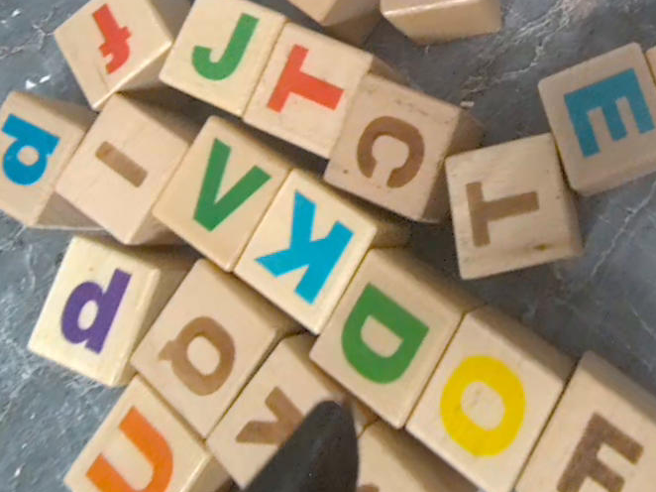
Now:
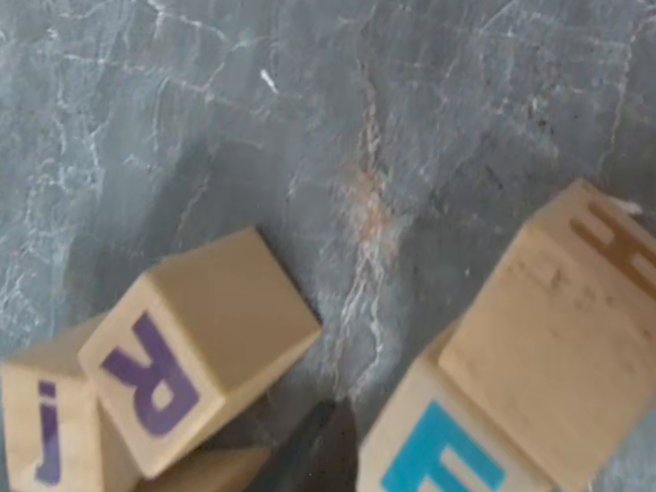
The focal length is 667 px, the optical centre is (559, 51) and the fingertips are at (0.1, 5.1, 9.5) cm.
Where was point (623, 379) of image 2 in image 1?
out of view
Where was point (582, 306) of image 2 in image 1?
out of view
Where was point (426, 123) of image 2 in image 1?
out of view
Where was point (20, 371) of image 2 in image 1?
out of view
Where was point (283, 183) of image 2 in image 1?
out of view
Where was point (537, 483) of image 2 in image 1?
out of view
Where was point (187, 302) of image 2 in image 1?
out of view
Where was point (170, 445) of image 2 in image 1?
[419, 4]
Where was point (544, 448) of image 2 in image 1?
out of view
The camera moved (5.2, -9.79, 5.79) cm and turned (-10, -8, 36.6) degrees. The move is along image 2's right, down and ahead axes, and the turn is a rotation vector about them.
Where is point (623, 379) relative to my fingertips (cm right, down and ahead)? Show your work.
Same point in image 1: out of view, so can't triangulate
Depth ≈ 10.0 cm
Right of the camera ≈ 1.0 cm
Down from the camera ≈ 4.6 cm
From the fingertips = (right, down, depth) − fingertips = (1.0, 4.6, 10.0) − (0.1, 5.1, 9.5) = (0.9, -0.5, 0.5) cm
Is that point where the fingertips would close? maybe
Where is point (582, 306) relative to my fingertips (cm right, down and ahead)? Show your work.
Same point in image 1: out of view, so can't triangulate
Depth ≈ 10.1 cm
Right of the camera ≈ 0.3 cm
Down from the camera ≈ 3.6 cm
From the fingertips = (right, down, depth) − fingertips = (0.3, 3.6, 10.1) − (0.1, 5.1, 9.5) = (0.2, -1.5, 0.6) cm
Is that point where the fingertips would close? maybe
